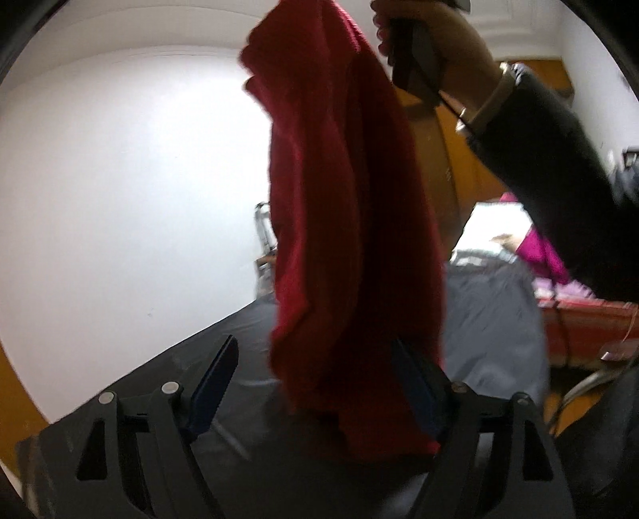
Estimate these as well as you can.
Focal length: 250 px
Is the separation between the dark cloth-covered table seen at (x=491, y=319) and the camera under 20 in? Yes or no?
Yes
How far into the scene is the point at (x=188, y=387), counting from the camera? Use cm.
7.3 cm
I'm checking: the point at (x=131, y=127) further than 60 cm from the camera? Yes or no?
Yes
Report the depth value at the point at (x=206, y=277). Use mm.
1642 mm
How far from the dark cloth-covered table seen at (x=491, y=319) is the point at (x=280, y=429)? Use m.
0.408 m
